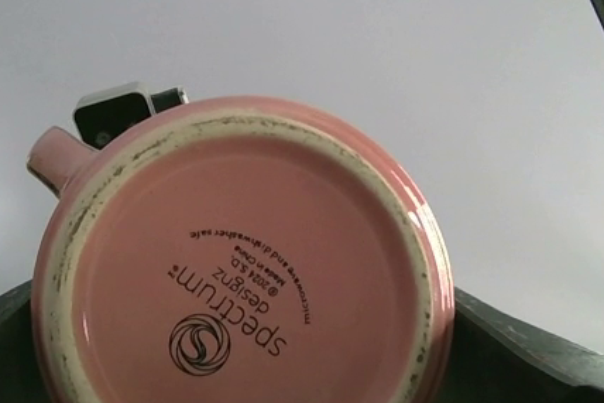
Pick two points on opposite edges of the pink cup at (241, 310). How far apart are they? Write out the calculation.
Real span ≈ 8.0 cm
Endpoints: (34, 316), (452, 304)
Span in the image = √((452 − 34)² + (316 − 304)²) = 418 px
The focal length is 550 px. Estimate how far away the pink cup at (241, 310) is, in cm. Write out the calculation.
Depth = focal length × real span / span in the image = 550 × 8.0 / 418 = 10.5 cm
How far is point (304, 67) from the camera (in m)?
0.76
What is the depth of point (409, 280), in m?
0.10
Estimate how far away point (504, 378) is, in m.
0.09
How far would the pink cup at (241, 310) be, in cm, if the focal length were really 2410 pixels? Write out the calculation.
Depth = focal length × real span / span in the image = 2410 × 8.0 / 418 = 46.1 cm
